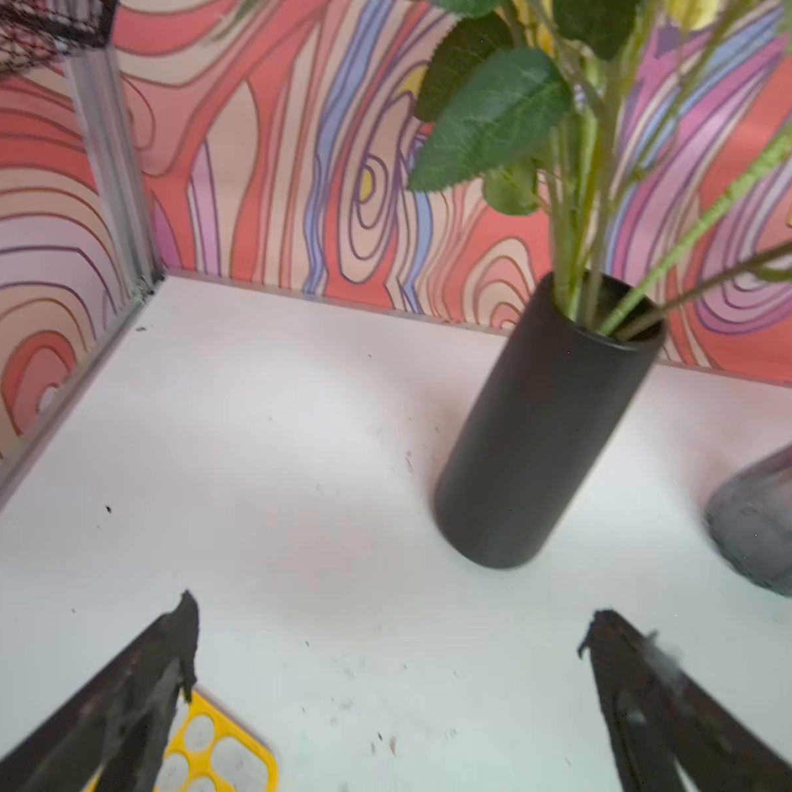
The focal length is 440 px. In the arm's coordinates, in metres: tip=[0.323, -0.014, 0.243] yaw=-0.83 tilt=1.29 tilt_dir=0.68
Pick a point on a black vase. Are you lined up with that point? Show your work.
Black vase: pixel (565, 377)
Going straight down, the gripper lands: below the picture
Offset right in the picture ≈ 0.104 m
Offset up in the picture ≈ 0.139 m
Picture right, in the arm's axes = (cos(yaw), sin(yaw)) = (cos(-0.83), sin(-0.83)) = (0.675, -0.738)
Picture up, in the arm's axes = (-sin(yaw), cos(yaw)) = (0.738, 0.675)
Move = offset right × picture right + offset up × picture up = 0.104 × (0.675, -0.738) + 0.139 × (0.738, 0.675) = (0.173, 0.017) m
Target = tip + move = (0.323, -0.014) + (0.173, 0.017) = (0.496, 0.003) m
Distance to move = √(0.173² + 0.017²) = 0.174 m
Lined up (within 0.02 m)? 0.174 ≥ 0.02, so no
